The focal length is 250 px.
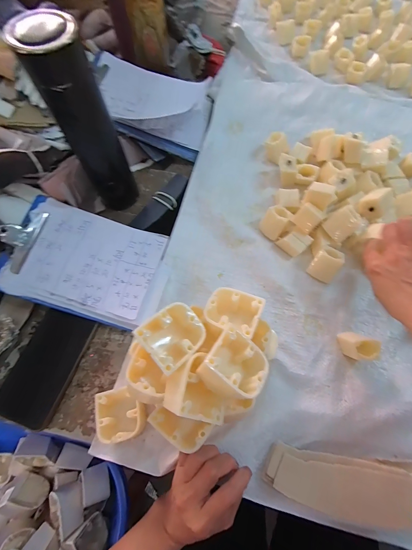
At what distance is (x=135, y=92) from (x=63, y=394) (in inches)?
19.42

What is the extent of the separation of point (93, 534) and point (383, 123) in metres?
0.858

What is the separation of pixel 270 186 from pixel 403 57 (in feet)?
1.487

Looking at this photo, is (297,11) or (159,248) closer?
(159,248)

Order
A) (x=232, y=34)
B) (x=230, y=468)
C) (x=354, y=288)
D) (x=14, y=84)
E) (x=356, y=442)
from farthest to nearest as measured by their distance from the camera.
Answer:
(x=232, y=34) > (x=14, y=84) > (x=354, y=288) > (x=356, y=442) > (x=230, y=468)

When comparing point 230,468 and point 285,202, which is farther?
point 285,202

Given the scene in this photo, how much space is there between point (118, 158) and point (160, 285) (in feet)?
0.651

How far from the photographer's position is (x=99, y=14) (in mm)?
455

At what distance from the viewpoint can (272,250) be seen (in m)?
0.400

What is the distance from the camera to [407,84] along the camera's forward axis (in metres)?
0.539

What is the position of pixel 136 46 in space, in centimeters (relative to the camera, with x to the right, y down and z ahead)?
(-13.4, -43.8, 51.8)

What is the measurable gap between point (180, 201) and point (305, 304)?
256 mm

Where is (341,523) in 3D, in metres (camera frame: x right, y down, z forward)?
(0.150, 0.277, 0.266)

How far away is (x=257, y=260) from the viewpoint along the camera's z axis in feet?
1.287

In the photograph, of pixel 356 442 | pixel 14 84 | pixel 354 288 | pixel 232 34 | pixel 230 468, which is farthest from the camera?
pixel 232 34

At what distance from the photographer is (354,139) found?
42.5 centimetres

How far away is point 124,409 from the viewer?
0.301 m

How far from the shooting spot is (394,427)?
29.3cm

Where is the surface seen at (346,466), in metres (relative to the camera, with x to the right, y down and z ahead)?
(0.161, 0.219, 0.276)

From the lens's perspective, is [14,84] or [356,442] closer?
[356,442]

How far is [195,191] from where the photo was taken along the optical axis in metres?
0.434

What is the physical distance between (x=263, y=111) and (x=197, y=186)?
0.727 feet

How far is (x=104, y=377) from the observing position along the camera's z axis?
0.334 metres
